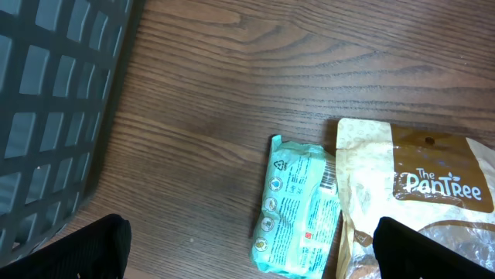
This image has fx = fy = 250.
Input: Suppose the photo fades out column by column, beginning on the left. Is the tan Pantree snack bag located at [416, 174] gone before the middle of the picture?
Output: no
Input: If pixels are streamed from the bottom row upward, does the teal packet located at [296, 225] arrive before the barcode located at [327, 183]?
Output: yes
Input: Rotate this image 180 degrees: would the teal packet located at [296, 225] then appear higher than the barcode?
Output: yes
